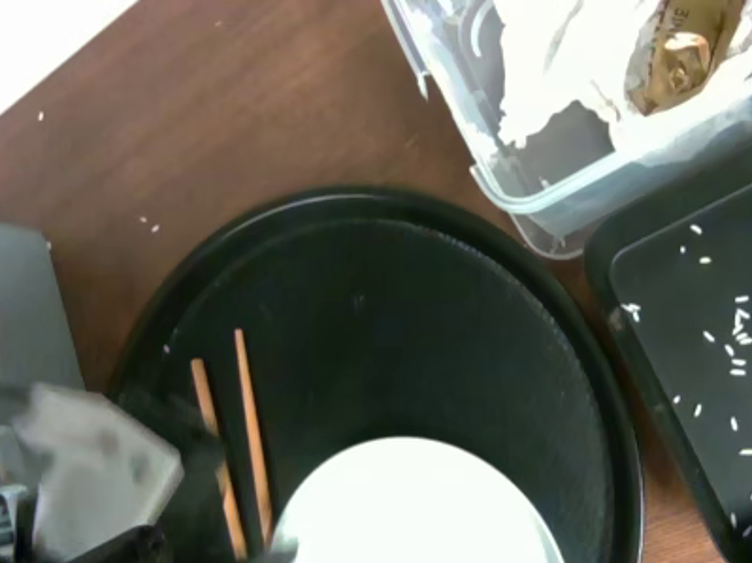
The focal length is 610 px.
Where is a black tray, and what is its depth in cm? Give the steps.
Pixel: (419, 337)
Edge pixels: (184, 260), (641, 509)
Apparent size = sqrt((641 - 184)^2 + (509 - 260)^2) = 520 px
True size: about 32.7 cm
Depth = focal length * true size / apparent size = 610 * 32.7 / 520 = 38.4 cm
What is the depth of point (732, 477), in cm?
30.9
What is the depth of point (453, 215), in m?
0.35
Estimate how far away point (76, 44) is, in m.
0.48
